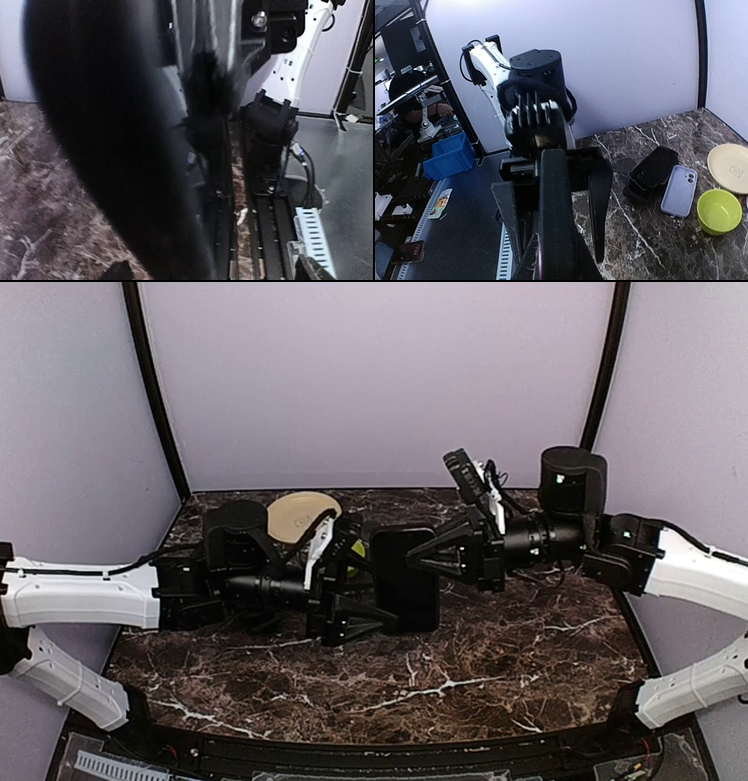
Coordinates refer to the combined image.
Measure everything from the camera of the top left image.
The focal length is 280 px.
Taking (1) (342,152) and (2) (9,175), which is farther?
(1) (342,152)

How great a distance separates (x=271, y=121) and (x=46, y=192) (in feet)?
1.345

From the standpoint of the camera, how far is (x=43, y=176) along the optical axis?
0.483 meters

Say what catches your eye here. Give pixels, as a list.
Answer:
- phone [116, 134]

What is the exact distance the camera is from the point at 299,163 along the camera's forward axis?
54.6cm

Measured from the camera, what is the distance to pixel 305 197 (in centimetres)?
47.7

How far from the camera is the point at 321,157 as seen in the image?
57.5 cm

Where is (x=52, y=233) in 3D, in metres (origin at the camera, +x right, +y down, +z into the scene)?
(-0.209, 0.146, 0.389)

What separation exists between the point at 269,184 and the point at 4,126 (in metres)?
0.618

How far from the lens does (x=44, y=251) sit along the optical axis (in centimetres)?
36.1

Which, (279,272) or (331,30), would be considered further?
(331,30)

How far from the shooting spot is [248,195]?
0.482m

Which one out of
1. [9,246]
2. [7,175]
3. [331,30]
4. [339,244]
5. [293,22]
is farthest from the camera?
[331,30]

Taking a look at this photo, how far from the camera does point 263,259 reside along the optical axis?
1.256 feet

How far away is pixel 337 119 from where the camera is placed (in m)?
0.687

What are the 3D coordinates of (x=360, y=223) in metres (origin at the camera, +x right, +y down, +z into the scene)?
(0.310, 0.155, 0.424)

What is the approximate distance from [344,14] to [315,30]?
0.844ft

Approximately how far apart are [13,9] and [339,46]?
0.861 m
